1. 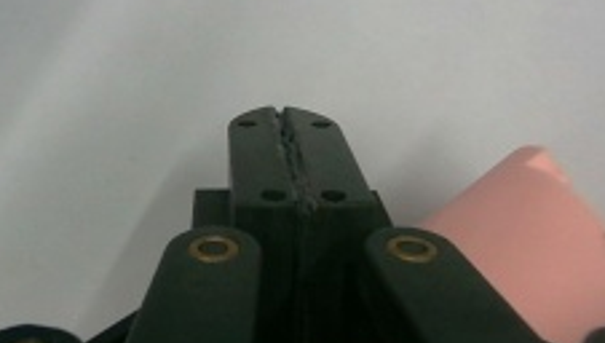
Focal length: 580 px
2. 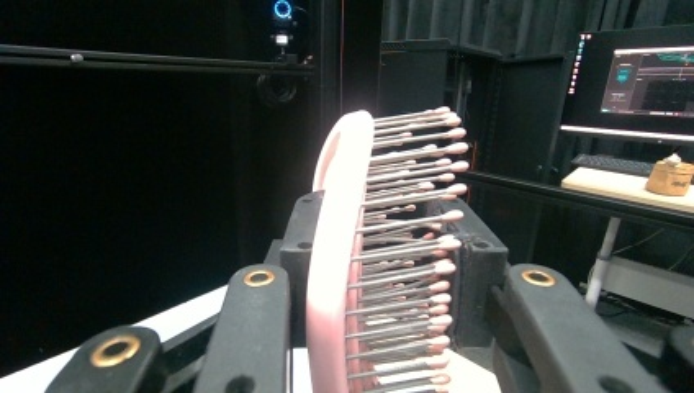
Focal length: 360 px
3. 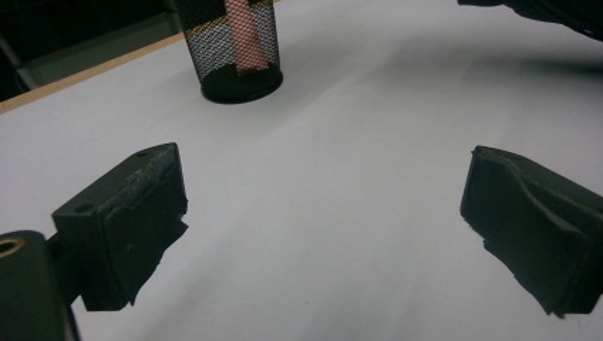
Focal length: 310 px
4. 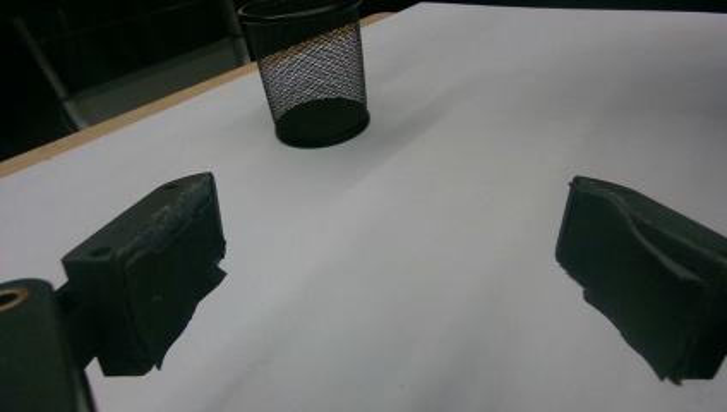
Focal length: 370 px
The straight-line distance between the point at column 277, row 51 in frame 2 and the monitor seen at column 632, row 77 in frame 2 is one hundred twenty-one centimetres.
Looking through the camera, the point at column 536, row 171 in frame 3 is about seven centimetres away.
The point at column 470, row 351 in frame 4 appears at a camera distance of fifteen centimetres.
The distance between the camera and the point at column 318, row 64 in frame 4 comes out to twenty-six centimetres.
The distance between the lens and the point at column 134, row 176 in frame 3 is eight centimetres.
